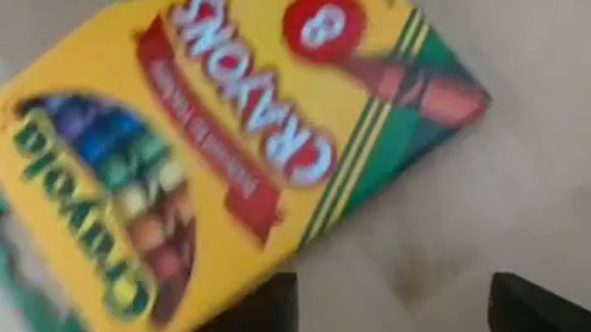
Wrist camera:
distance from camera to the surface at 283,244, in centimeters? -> 11.8cm
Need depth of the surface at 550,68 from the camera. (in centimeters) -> 11.8cm
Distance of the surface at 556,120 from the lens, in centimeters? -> 11.6cm
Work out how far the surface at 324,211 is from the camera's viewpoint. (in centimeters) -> 11.9cm
